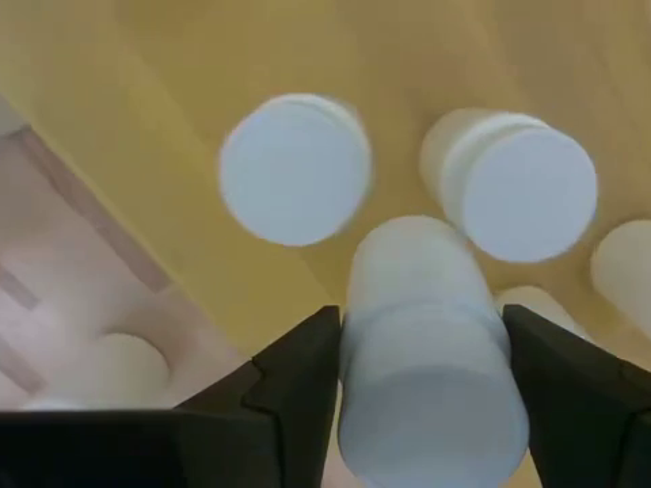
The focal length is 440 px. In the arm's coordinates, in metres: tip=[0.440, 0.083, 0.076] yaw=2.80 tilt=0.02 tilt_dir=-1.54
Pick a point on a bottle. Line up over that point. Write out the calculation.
Bottle: pixel (421, 338)
Spot straight below the gripper: (423, 322)
Offset right in the image ~ -0.003 m
Offset up in the image ~ 0.011 m (as if seen from straight overhead; perspective puts the point's pixel below the landing spot)
Image right, in the arm's axes = (cos(yaw), sin(yaw)) = (cos(2.80), sin(2.80)) = (-0.942, 0.335)
Image up, in the arm's axes = (-sin(yaw), cos(yaw)) = (-0.335, -0.942)
Move = offset right * image right + offset up * image up = -0.003 * (-0.942, 0.335) + 0.011 * (-0.335, -0.942) = (-0.001, -0.011) m
Target = tip + move = (0.440, 0.083) + (-0.001, -0.011) = (0.439, 0.072) m
Distance to move = sqrt((-0.001)**2 + (-0.011)**2) = 0.011 m
Lined up before the move (within 0.02 m)? 0.011 < 0.02, so yes
